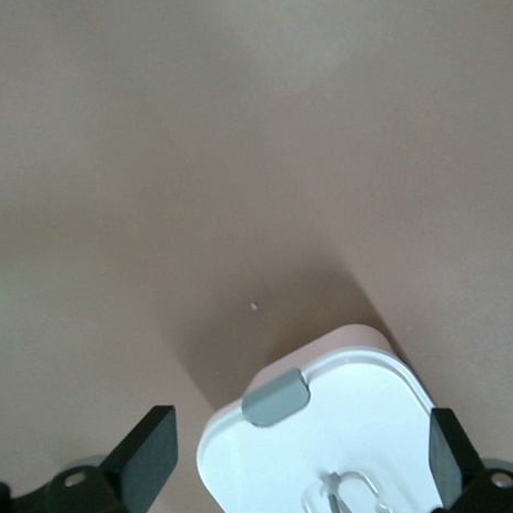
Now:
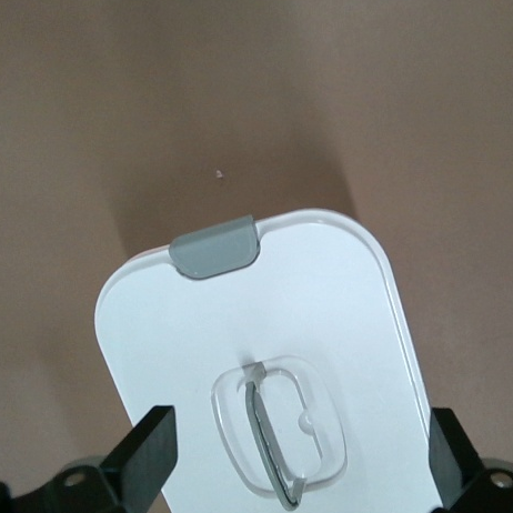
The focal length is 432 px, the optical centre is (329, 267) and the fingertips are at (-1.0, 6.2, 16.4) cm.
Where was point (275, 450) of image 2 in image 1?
out of view
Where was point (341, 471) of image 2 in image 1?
out of view
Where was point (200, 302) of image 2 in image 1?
[276, 442]
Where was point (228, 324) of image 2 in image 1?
[301, 452]
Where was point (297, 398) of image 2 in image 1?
[369, 491]
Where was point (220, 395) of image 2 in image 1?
[309, 502]
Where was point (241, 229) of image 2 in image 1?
[292, 383]
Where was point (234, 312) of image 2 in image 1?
[304, 442]
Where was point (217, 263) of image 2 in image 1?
[280, 411]
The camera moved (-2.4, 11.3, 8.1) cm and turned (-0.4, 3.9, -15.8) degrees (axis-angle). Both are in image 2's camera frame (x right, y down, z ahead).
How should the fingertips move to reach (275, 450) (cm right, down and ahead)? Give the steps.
In image 1: out of view, so can't triangulate
Depth by eye ≈ 34.6 cm
Right of the camera = (x − centre x) × depth / focal length = (275 − 329) × 34.6 / 432 = -4.3 cm
Down from the camera = (y − centre y) × depth / focal length = (450 − 267) × 34.6 / 432 = 14.7 cm
From the fingertips = (right, down, depth) − fingertips = (-4.3, 14.7, 34.6) − (-1.0, 6.2, 16.4) = (-3.3, 8.5, 18.2) cm
Would closing now pinch that exact spot? no
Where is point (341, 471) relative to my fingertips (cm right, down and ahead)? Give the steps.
In image 1: out of view, so can't triangulate
Depth by eye ≈ 35.6 cm
Right of the camera = (x − centre x) × depth / focal length = (341 − 329) × 35.6 / 432 = 1.0 cm
Down from the camera = (y − centre y) × depth / focal length = (471 − 267) × 35.6 / 432 = 16.8 cm
From the fingertips = (right, down, depth) − fingertips = (1.0, 16.8, 35.6) − (-1.0, 6.2, 16.4) = (2.0, 10.6, 19.2) cm
Would closing now pinch that exact spot? no
